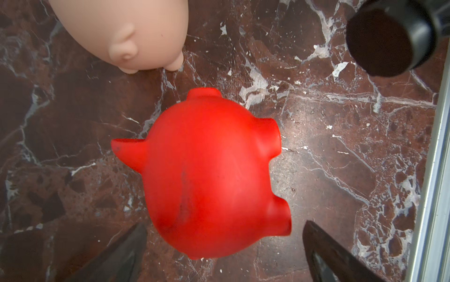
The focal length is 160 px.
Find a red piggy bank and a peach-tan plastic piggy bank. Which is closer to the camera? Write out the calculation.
Red piggy bank: pixel (205, 153), depth ~ 8.6 cm
Peach-tan plastic piggy bank: pixel (133, 32), depth ~ 10.9 cm
Depths: 8.6 < 10.9
Answer: red piggy bank
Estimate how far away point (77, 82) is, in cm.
17.7
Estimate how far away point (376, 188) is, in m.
0.206
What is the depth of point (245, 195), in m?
0.087
